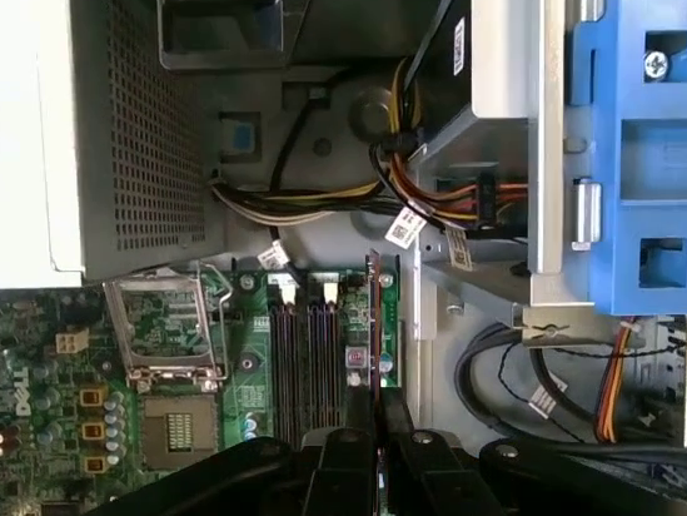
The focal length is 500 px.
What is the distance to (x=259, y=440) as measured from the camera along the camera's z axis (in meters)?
0.113

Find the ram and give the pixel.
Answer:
(374,325)

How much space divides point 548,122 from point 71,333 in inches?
9.44

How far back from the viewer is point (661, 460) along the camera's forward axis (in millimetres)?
233

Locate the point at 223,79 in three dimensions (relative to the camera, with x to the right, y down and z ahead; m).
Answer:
(-0.063, -0.094, 0.261)

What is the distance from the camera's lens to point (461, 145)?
0.149 meters

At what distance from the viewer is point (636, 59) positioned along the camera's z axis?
103mm

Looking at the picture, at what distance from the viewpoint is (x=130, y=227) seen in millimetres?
144

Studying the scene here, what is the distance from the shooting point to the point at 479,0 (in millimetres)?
111

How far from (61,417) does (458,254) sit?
0.224 meters

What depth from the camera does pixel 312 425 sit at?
10.16 inches

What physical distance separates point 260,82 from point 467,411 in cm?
21.4

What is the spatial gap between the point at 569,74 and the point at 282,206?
0.163 meters

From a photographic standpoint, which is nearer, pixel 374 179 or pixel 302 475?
pixel 302 475

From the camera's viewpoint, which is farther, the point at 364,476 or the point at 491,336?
the point at 491,336

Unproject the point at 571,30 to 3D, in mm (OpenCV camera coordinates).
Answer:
(51, -51, 111)

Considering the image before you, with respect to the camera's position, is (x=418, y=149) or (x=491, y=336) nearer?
(x=418, y=149)

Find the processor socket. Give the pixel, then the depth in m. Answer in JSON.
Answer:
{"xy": [179, 432], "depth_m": 0.262}

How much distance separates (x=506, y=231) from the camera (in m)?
0.244
